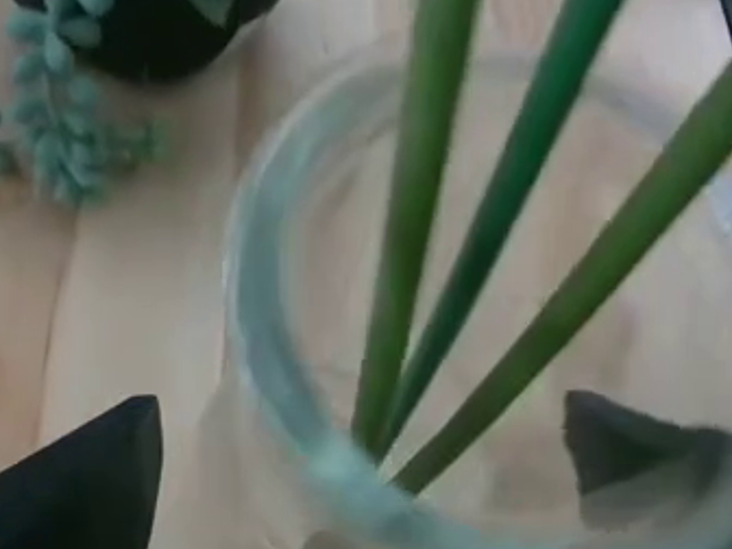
Sideways distance, fingertips to the vase at (624, 497) in centimeters? Round it. Answer: Right: 3 centimeters
